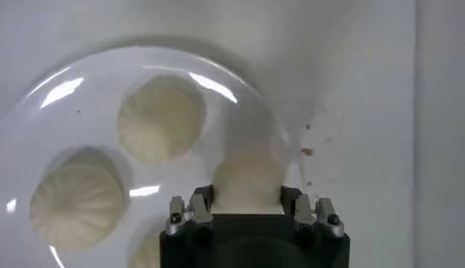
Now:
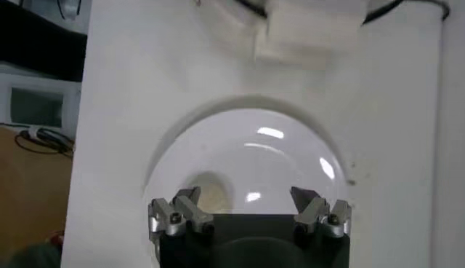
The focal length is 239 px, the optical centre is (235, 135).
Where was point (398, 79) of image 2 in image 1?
[334, 35]
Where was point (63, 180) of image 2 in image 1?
out of view
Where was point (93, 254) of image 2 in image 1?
out of view
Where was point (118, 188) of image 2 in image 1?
out of view
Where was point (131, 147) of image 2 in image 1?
out of view
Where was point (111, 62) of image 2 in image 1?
out of view
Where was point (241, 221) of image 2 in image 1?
on the gripper
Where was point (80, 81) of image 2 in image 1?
out of view
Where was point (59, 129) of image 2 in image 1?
out of view
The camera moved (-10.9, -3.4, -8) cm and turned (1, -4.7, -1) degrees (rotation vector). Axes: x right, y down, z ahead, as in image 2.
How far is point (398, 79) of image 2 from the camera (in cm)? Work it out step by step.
Same point in image 1: (334, 35)
Lens distortion: small
With the camera's turn undone = (334, 35) rotated by (-1, 4.7, 1) degrees = (359, 38)
Shift in y = 38 − 79 = -41 px
Pixels from centre = 38 − 135 = -97 px
Depth = (focal length × move down − pixels from centre × move ahead) / shift = (239 × (-3.4) − (-97) × (-8)) / (-41) = (-812.6 − 776) / (-41) = -1588.6 / (-41) = 38.7 cm
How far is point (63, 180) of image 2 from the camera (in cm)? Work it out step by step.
Same point in image 1: out of view, so can't triangulate
Depth by eye ≈ 83.2 cm
